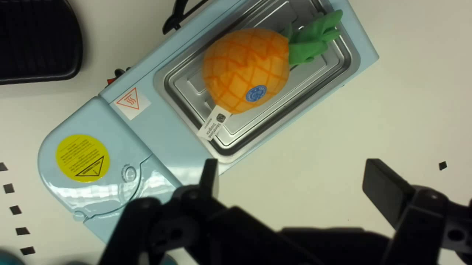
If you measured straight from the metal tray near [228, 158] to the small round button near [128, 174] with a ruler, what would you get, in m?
Around 0.130 metres.

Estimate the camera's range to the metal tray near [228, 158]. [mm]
359 millimetres.

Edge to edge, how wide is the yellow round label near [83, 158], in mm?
Something like 64 millimetres.

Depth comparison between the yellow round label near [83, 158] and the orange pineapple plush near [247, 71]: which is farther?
The yellow round label.

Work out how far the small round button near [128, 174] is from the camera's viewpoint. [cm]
Its depth is about 34.8 centimetres.

